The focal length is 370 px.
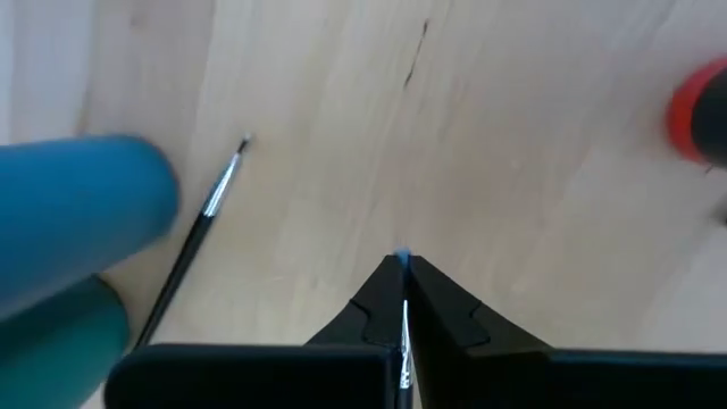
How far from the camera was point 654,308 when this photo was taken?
134 mm

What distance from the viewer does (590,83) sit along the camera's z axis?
0.389 feet

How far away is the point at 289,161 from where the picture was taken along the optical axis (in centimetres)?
14.4

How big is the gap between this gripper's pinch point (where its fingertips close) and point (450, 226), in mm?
39

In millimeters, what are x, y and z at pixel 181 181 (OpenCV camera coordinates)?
(-78, -11, 154)

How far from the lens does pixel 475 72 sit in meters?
0.124

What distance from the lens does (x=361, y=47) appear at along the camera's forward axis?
0.128 m

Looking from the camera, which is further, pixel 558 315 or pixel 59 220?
pixel 558 315

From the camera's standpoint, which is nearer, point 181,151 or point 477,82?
point 477,82

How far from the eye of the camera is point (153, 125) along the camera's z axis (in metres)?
0.149

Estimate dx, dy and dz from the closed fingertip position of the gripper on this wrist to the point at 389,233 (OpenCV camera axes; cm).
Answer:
(-0.1, -0.9, 3.5)

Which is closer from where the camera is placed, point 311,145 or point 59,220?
point 59,220

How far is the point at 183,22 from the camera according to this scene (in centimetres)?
13.6

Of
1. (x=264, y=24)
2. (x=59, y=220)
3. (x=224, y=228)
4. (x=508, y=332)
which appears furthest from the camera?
(x=224, y=228)

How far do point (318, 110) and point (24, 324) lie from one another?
137 millimetres

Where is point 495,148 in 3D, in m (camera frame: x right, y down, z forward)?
(0.045, -0.021, 0.129)

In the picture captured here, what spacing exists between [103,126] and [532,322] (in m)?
0.193

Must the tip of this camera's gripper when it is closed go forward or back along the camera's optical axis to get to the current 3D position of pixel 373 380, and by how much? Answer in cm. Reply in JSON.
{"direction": "back", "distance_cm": 7.4}

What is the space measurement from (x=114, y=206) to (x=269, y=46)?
3.06 inches

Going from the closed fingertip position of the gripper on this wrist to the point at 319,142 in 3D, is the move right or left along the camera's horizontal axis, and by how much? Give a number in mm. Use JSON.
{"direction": "left", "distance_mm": 28}

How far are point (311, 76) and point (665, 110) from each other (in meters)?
0.118

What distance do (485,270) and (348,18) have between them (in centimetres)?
10.5

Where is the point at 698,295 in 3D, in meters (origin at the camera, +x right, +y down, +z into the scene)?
(0.119, 0.032, 0.131)

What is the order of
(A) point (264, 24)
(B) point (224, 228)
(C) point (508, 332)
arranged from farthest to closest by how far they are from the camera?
(B) point (224, 228), (A) point (264, 24), (C) point (508, 332)

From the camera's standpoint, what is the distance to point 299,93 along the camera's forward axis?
136 mm

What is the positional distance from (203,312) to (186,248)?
0.111 feet

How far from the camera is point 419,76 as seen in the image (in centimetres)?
12.7
